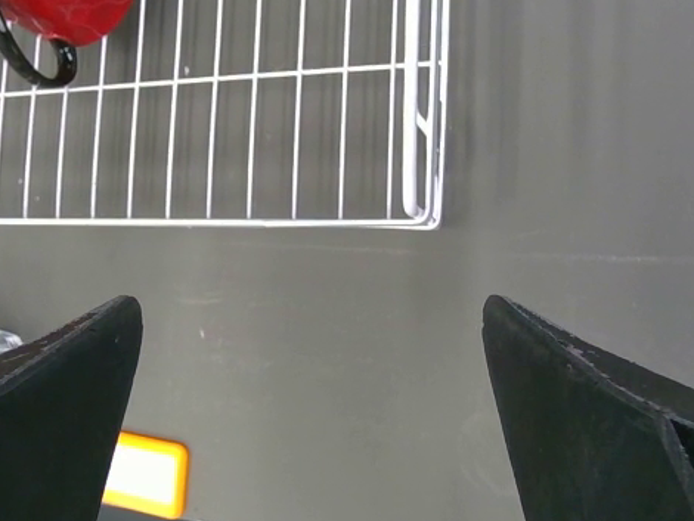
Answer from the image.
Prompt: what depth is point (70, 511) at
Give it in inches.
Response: 4.2

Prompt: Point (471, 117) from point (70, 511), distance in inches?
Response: 11.5

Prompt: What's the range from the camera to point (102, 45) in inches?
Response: 15.7

